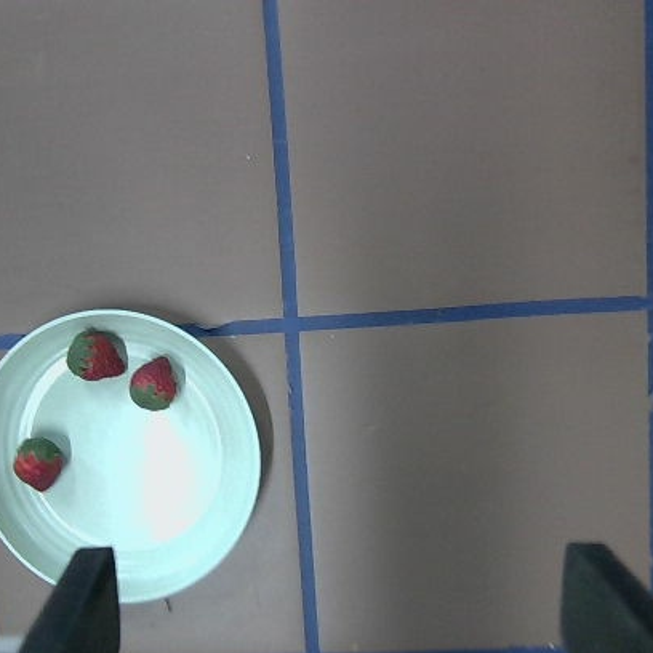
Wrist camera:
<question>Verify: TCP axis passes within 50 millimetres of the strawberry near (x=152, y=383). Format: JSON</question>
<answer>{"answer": false}</answer>
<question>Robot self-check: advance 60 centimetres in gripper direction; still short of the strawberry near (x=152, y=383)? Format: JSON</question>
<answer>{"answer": false}</answer>
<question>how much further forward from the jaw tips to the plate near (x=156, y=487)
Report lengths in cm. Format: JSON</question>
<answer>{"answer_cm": 35}</answer>
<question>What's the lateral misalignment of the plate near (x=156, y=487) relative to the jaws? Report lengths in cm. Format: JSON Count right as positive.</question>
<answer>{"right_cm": -11}</answer>
